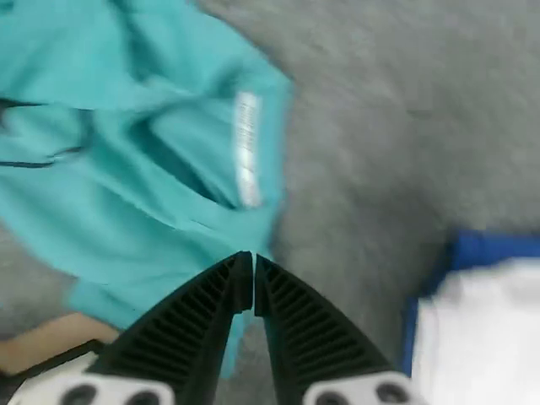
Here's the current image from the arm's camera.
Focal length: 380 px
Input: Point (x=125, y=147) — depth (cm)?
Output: around 23.5 centimetres
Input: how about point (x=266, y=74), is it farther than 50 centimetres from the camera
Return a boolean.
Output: false
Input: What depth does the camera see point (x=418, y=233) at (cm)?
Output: around 27.7 centimetres
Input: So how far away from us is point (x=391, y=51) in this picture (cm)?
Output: around 25.4 centimetres
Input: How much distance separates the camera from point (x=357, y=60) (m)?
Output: around 0.251 metres
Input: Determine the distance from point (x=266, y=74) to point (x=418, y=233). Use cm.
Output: around 15.5 centimetres
